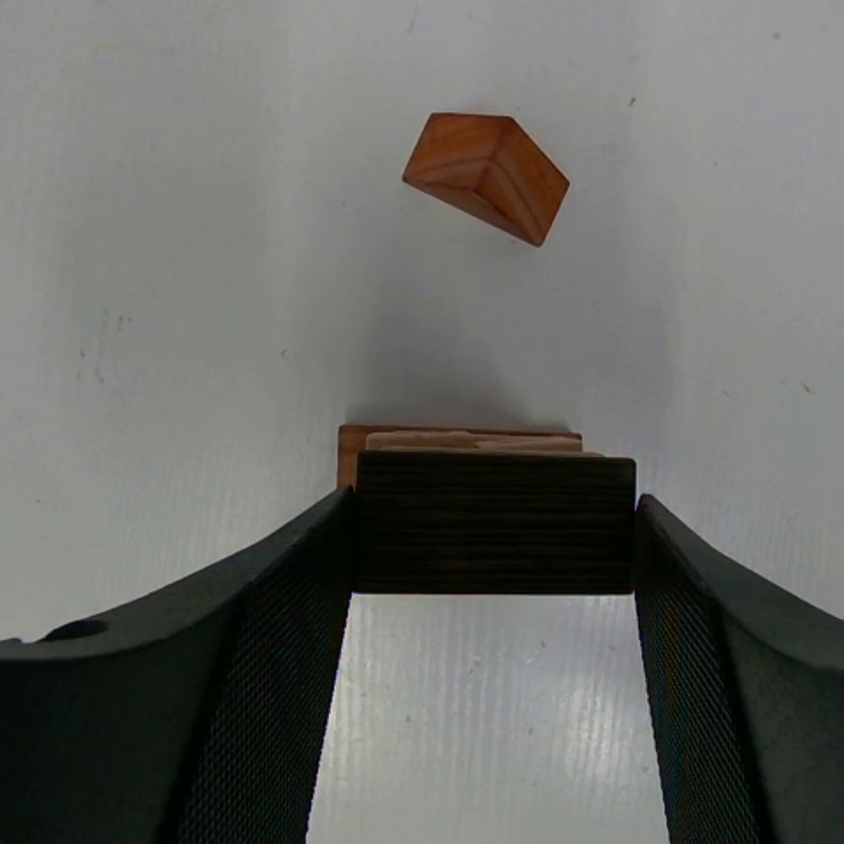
Follow the gripper's pointing line: does it get within 3 cm of the small reddish-brown block at (475, 162)?
yes
Estimate the left/right move needed to align the gripper with the dark brown rectangular wooden block at (456, 523).
Lining my fingers up with the dark brown rectangular wooden block at (456, 523) takes a sideways move of 0.8 cm left.
tcp to the small reddish-brown block at (475, 162) along the approach axis, how far
Along the tool axis, the small reddish-brown block at (475, 162) sits beyond the tool tip by 14.2 cm.
please estimate depth for the dark brown rectangular wooden block at (456, 523)
The distance from the camera to the dark brown rectangular wooden block at (456, 523) comes out to 14.8 cm.
